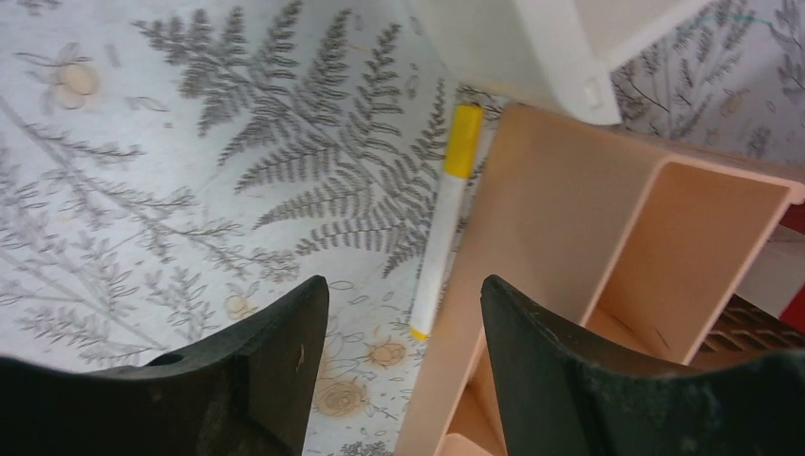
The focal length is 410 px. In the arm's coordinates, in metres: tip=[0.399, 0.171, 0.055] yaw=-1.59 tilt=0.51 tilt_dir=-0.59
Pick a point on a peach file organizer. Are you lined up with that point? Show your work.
Peach file organizer: pixel (622, 223)
Spot straight below the gripper: (373, 225)
Error right in the image ≈ 0.056 m
Error up in the image ≈ 0.031 m
Image right, in the arm's axes = (cos(yaw), sin(yaw)) = (cos(-1.59), sin(-1.59)) = (-0.019, -1.000)
Image up, in the arm's axes = (-sin(yaw), cos(yaw)) = (1.000, -0.019)
Move = error right × image right + error up × image up = 0.056 × (-0.019, -1.000) + 0.031 × (1.000, -0.019) = (0.030, -0.057) m
New position = tip + move = (0.399, 0.171) + (0.030, -0.057) = (0.429, 0.114) m
Length of the move = √(0.030² + (-0.057)²) = 0.064 m
Lined up (within 0.02 m)? 0.064 ≥ 0.02, so no
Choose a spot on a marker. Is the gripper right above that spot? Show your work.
Marker: pixel (468, 121)
Spot straight below the gripper: (373, 225)
Error right in the image ≈ 0.041 m
Error up in the image ≈ 0.048 m
Image right, in the arm's axes = (cos(yaw), sin(yaw)) = (cos(-1.59), sin(-1.59)) = (-0.019, -1.000)
Image up, in the arm's axes = (-sin(yaw), cos(yaw)) = (1.000, -0.019)
Move = error right × image right + error up × image up = 0.041 × (-0.019, -1.000) + 0.048 × (1.000, -0.019) = (0.047, -0.042) m
New position = tip + move = (0.399, 0.171) + (0.047, -0.042) = (0.446, 0.129) m
Length of the move = √(0.047² + (-0.042)²) = 0.063 m
Lined up (within 0.02 m)? 0.063 ≥ 0.02, so no
